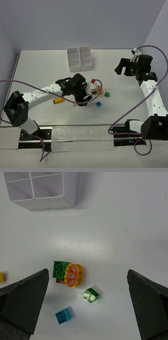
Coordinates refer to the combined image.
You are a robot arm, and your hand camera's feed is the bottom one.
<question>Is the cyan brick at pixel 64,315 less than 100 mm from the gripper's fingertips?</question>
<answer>No</answer>
